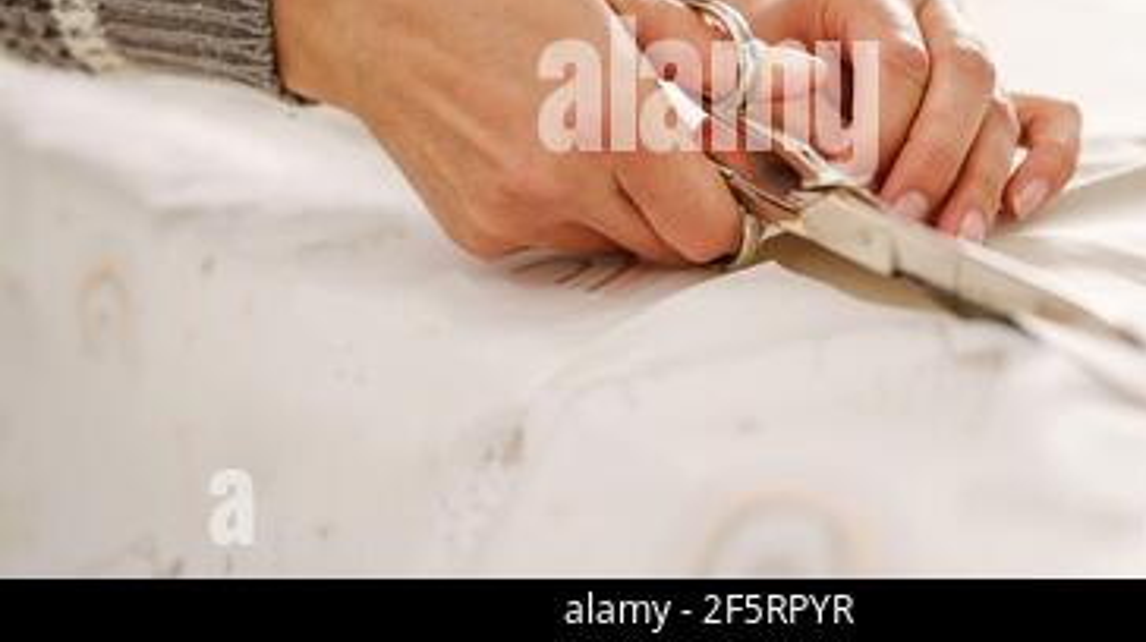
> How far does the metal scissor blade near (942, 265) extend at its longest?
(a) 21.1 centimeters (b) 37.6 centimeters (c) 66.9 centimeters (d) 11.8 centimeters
(d)
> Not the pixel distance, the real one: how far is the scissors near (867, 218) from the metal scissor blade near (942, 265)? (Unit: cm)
3.1 centimeters
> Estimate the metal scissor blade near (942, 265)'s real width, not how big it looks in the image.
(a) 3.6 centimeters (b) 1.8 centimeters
(b)
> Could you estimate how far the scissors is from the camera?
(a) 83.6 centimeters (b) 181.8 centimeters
(a)
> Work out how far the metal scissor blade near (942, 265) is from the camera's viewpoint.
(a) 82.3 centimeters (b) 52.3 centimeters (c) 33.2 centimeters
(a)
